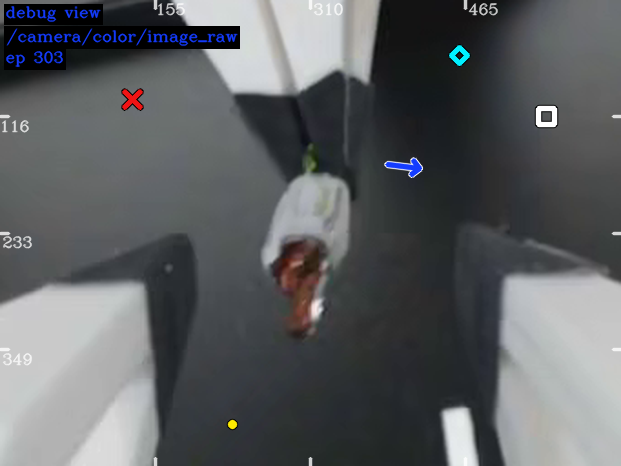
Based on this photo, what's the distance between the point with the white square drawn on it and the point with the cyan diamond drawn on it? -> 2.9 inches
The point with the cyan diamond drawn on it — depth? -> 22.3 inches
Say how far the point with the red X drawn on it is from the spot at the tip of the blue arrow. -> 7.3 inches
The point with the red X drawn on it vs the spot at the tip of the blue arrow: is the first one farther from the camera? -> yes
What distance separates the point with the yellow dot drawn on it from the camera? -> 16.6 inches
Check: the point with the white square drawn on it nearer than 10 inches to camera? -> no
